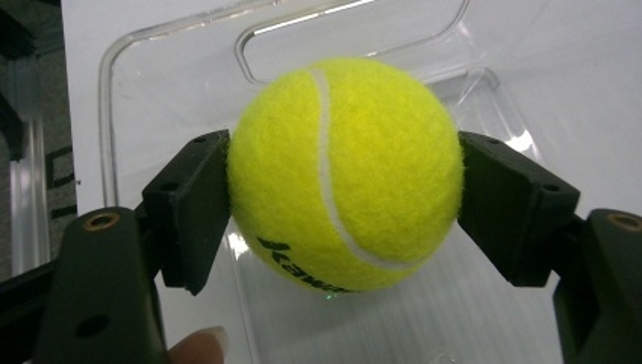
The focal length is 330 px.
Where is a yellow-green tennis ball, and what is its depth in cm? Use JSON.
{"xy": [345, 169], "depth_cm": 7.9}
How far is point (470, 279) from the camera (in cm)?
13.4
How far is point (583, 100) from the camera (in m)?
0.155
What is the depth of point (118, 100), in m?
0.174
